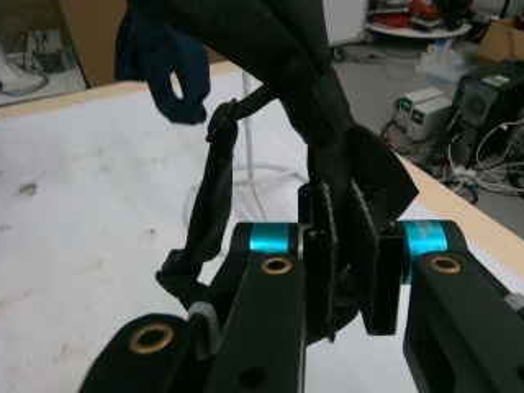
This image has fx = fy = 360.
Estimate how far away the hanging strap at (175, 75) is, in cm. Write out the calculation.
True size ≈ 7.6 cm
Endpoints: (117, 37), (207, 96)
Size in the image = √((207 - 117)² + (96 - 37)²) = 108 px
Depth = focal length × true size / size in the image = 360 × 7.6 / 108 = 25.3 cm
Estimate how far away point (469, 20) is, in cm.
271.6
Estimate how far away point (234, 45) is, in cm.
8.5
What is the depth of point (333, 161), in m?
0.096
